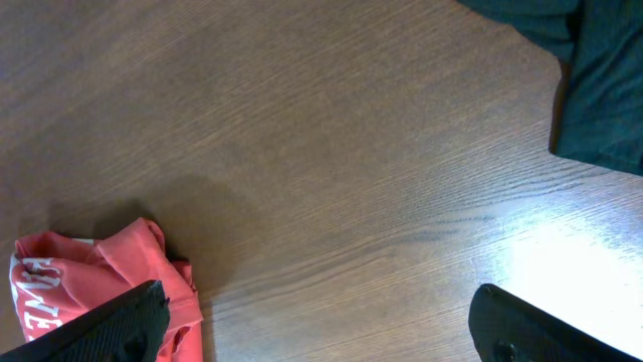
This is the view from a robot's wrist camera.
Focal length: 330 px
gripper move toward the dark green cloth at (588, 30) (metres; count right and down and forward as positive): [+0.201, -0.072, +0.197]
